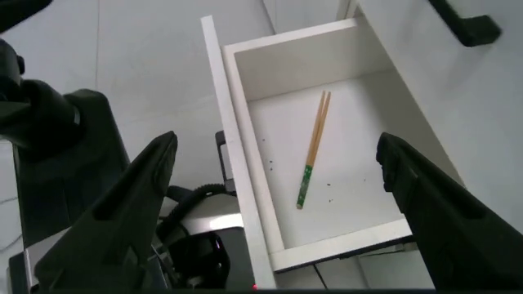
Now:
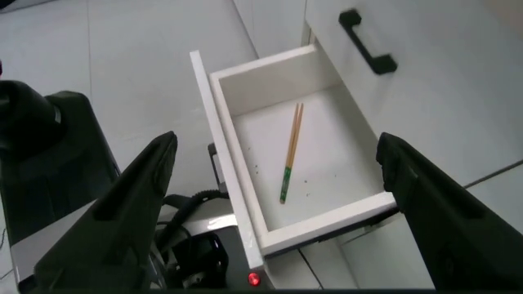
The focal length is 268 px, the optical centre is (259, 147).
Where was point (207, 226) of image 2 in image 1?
[209, 225]
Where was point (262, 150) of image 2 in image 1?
[279, 143]
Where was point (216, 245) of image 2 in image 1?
[218, 246]
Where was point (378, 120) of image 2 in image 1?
[444, 114]
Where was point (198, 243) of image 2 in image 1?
[197, 243]
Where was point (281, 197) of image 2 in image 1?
[298, 201]
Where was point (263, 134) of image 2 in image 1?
[281, 124]
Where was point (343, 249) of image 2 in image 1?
[360, 261]
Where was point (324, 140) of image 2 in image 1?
[353, 136]
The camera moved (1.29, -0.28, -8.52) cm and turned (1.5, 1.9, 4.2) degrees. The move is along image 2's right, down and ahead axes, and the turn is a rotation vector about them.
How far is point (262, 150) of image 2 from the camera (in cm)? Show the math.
Same point in image 1: (279, 143)
Lens distortion: small
With the camera's turn undone = (279, 143) rotated by (-1.5, -1.9, -4.2) degrees = (270, 149)
Shift in x = 270 − 262 = 8 px, too small to triangulate
Depth ≈ 56.9 cm
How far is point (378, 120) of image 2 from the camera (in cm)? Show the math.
Same point in image 1: (444, 114)
Lens distortion: small
With the camera's turn undone = (444, 114) rotated by (-1.5, -1.9, -4.2) degrees = (428, 109)
Shift in x = 428 − 378 = 50 px
Pixels from centre = 428 − 259 = 169 px
Depth = (focal length × move right − pixels from centre × move ahead) / shift = (268 × 1.29 − 169 × (-8.52)) / 50 = (345.72 − (-1439.88)) / 50 = 1785.6 / 50 = 35.7 cm
